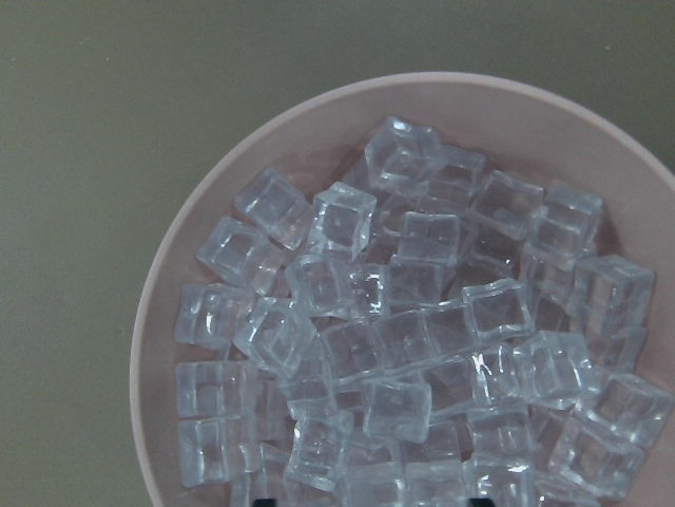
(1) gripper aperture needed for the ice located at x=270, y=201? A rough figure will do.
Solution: ~2 centimeters.
